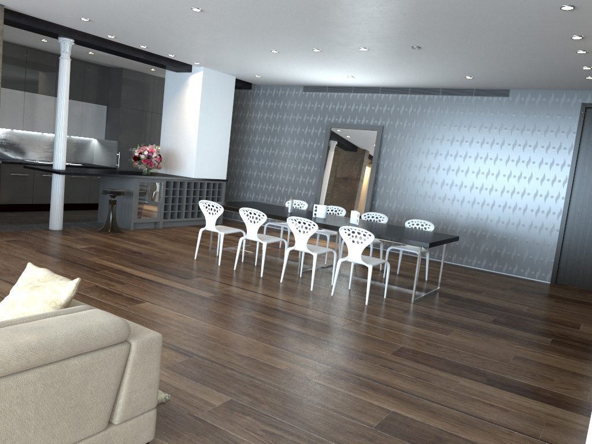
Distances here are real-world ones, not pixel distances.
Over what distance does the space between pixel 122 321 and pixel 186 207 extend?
25.6ft

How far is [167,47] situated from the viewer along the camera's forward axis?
8.02m

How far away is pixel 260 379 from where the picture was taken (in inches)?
135

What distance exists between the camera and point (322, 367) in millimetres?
3746

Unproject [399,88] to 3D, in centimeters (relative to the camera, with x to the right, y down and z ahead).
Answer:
(188, -242, 933)

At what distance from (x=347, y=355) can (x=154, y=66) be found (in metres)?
7.99

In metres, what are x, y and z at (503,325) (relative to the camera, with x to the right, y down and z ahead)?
(2.19, 1.09, 5.40)

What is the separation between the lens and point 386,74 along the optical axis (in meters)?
8.26

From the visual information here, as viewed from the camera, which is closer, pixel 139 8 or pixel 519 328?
pixel 519 328

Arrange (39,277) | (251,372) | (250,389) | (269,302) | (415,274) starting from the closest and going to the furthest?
(39,277) → (250,389) → (251,372) → (269,302) → (415,274)

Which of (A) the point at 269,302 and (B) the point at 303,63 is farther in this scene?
(B) the point at 303,63

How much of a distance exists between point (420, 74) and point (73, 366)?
7130mm

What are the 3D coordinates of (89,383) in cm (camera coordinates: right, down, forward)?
(-86, 67, 212)

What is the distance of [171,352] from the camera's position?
3.72 metres

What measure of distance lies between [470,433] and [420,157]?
6712 mm

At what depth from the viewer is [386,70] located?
787cm

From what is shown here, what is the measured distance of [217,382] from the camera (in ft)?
10.9

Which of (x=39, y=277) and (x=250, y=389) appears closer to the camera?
(x=39, y=277)

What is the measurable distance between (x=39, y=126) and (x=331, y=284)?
270 inches

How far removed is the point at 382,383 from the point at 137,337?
1910 millimetres

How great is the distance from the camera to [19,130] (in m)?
9.86

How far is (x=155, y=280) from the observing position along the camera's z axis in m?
5.63

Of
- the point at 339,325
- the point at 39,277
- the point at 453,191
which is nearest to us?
the point at 39,277
